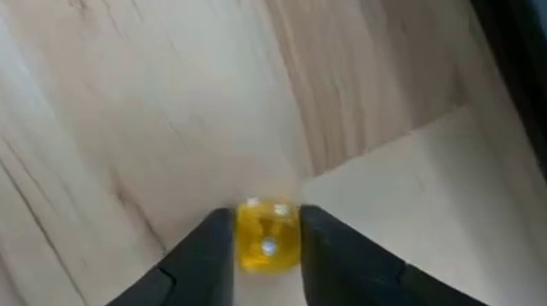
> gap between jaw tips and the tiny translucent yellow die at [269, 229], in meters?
0.006
